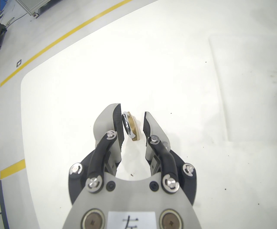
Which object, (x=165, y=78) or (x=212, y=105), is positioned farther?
(x=165, y=78)

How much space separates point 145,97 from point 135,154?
0.345ft

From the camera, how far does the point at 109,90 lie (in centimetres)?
21.5

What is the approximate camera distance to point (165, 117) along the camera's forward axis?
18.0cm

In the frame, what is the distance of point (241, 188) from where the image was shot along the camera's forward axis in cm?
13.5

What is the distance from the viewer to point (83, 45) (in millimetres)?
260

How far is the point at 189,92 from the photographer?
7.11 inches

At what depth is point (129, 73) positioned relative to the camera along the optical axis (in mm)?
214

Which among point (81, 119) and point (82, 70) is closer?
point (81, 119)

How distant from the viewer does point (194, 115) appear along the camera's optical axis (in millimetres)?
171

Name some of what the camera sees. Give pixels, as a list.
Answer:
- small brass lock (131,128)

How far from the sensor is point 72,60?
257mm

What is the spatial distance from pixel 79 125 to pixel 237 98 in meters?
0.29

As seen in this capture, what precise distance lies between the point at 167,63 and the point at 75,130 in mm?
231

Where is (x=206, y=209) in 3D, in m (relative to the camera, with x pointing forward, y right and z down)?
(0.140, 0.107, 0.141)

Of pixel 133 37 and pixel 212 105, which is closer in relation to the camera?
pixel 212 105

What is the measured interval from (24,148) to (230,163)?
16.41 inches

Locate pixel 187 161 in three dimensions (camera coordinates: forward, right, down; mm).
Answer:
(159, 83, 73)
